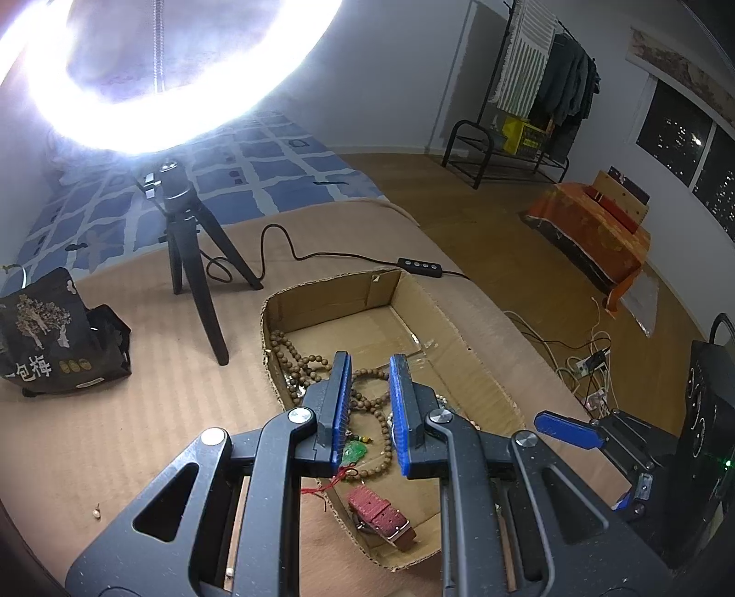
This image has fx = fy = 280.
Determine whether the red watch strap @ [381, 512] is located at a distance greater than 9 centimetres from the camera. Yes.
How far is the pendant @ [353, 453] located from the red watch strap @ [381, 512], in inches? It comes to 3.2 inches.
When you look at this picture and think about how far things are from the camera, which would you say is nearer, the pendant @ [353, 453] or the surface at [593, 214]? Closer: the pendant @ [353, 453]
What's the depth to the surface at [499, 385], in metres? About 0.234 metres from the camera.
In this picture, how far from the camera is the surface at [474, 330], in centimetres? I'd say 36.1 centimetres.
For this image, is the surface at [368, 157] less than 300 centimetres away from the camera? Yes.
